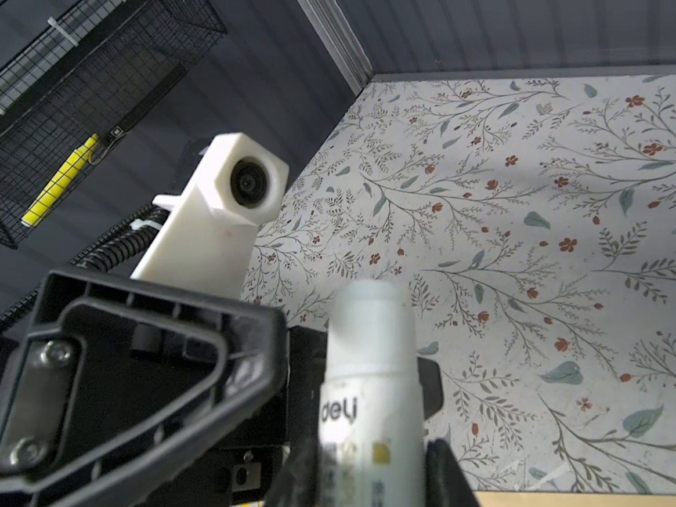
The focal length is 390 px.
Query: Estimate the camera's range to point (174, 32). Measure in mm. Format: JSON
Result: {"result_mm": 610}
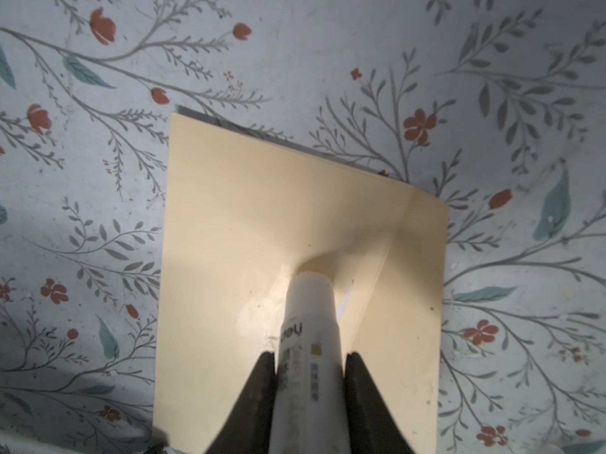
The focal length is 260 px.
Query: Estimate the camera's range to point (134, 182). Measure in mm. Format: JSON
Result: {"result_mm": 128}
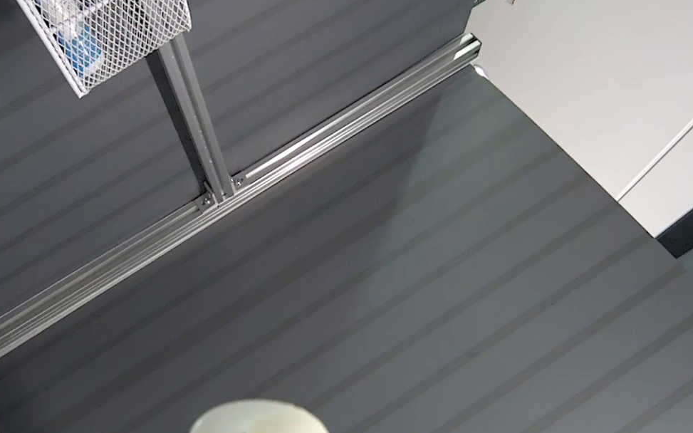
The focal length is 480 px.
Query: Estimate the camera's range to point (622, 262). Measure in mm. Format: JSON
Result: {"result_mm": 745}
